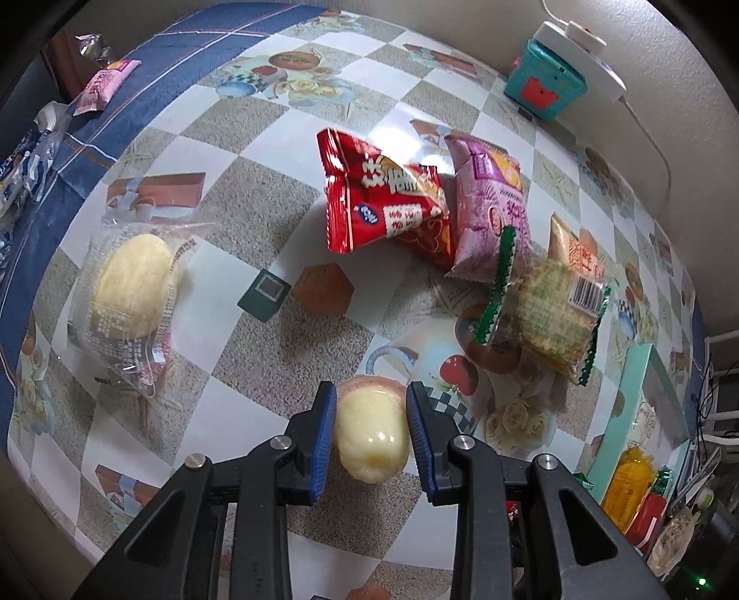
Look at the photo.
| farther from camera (the pale yellow jelly cup at pixel x=372, y=434 vs pixel x=502, y=415) | pixel x=502, y=415 |
| spatial distance pixel x=535, y=363 to pixel x=199, y=279 | 21.1cm |
| pixel x=554, y=186 vs the green-edged cracker pack at pixel x=550, y=319 depth delta | 8.1cm |
| pixel x=426, y=100 observed depth | 19.2cm |
| pixel x=398, y=151 range from camera | 17.2cm |
